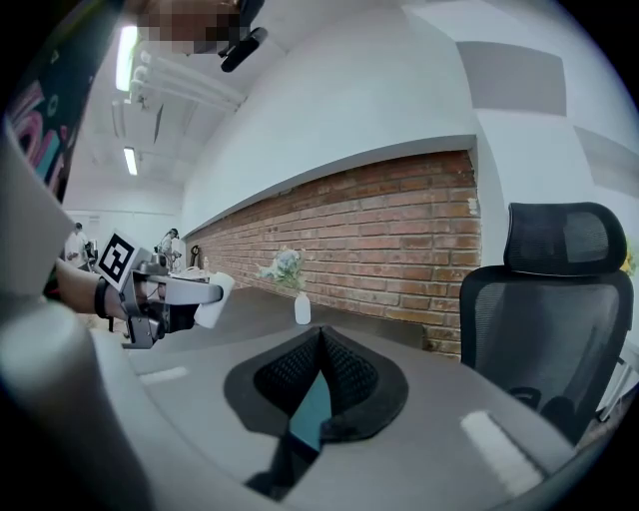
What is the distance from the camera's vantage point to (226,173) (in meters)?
1.224

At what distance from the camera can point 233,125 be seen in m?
1.249

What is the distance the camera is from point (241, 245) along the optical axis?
50.82 inches

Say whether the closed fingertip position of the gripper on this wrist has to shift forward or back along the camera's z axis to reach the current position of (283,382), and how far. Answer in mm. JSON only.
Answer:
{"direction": "back", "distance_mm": 40}

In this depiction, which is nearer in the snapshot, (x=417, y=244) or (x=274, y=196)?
(x=417, y=244)

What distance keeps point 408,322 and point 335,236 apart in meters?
0.497

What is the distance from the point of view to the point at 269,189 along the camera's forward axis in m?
0.837

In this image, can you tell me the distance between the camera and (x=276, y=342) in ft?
1.425

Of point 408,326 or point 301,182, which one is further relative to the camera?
point 301,182

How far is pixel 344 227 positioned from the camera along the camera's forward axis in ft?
2.250

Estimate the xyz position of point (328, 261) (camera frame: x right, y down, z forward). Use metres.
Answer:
(0.038, 0.047, 0.741)

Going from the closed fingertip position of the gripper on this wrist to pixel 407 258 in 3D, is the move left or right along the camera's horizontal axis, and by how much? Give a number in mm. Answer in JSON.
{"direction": "right", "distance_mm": 341}

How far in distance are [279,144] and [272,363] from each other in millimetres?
1006

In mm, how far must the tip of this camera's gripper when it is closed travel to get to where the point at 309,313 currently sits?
514

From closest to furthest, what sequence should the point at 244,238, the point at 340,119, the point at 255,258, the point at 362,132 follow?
the point at 362,132 < the point at 340,119 < the point at 255,258 < the point at 244,238

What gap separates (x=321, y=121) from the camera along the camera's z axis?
0.575m

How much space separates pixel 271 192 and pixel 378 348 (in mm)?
972

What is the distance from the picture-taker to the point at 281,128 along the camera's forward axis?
2.448ft

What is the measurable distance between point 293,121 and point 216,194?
121.0cm

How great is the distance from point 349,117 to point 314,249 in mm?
645

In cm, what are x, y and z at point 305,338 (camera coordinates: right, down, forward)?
(-1.1, 5.6, 8.9)

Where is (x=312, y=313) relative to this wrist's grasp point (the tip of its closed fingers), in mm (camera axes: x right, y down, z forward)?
(-36, 231, 557)

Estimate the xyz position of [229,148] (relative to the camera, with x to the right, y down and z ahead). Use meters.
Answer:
(-0.965, -1.096, 1.236)

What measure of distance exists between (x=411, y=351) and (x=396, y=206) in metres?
0.515

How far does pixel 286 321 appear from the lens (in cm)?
58.6

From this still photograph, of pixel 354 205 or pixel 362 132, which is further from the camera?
pixel 354 205

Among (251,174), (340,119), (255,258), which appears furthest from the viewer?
(255,258)
